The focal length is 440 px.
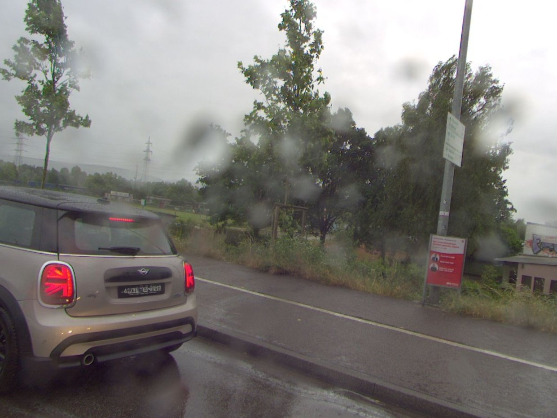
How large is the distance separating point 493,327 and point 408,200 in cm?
2974

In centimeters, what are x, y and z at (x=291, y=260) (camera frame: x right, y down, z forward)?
(28, 107, 956)

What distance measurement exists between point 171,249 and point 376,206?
41.0m

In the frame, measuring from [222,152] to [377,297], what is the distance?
38.4 m

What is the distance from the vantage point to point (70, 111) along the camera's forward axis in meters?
17.7

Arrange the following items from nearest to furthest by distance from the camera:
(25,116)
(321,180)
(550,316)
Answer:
(550,316) → (25,116) → (321,180)

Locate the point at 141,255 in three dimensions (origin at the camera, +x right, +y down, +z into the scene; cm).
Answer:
(-112, 37, 375)

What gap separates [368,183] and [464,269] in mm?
31673

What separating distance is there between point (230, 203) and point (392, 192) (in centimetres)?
1543

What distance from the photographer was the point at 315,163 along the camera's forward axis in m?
11.0

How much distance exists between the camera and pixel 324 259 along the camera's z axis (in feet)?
31.9

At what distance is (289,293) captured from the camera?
9609mm

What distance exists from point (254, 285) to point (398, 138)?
2683cm

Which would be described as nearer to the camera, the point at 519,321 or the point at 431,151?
the point at 519,321

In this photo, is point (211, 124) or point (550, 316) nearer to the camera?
point (550, 316)

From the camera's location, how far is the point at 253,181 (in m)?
47.1

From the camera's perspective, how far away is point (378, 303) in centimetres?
756

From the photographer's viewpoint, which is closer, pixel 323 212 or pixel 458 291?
pixel 458 291

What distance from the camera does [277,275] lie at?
9.36m

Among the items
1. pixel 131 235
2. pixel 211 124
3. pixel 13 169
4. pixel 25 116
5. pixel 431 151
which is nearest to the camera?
pixel 131 235

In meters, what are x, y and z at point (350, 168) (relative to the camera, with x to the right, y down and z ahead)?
(6.69, -3.57, 40.39)

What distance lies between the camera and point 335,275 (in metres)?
9.15

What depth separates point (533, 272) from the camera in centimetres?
3335
